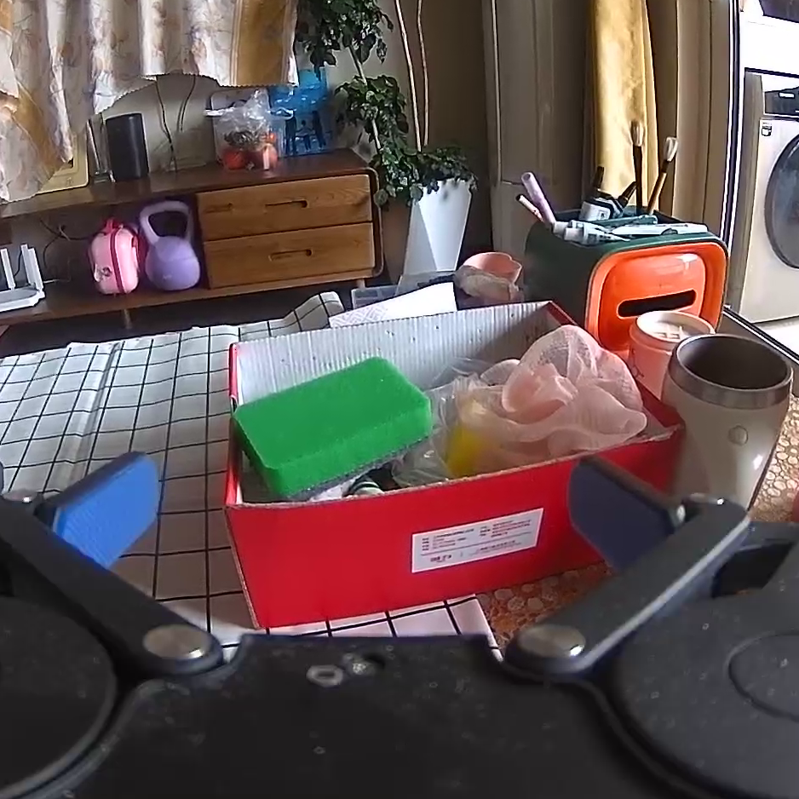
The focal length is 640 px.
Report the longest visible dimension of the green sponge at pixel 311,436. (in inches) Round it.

4 inches.

